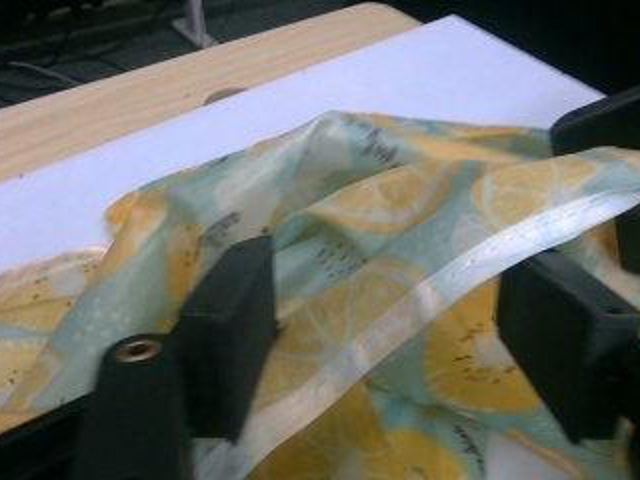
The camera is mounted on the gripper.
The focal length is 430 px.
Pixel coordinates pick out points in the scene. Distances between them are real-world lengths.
Can you measure the spot at <309, 401> to the spot at <579, 345>? Roughly is fine.
Answer: Just about 5 cm.
Find the distance between the spot at <419, 39> and the camera. Roughly is fine.
Answer: The spot at <419, 39> sits about 38 cm away.
Estimate depth: the spot at <73, 343>. Roughly is fine.
Answer: Depth: 14 cm.
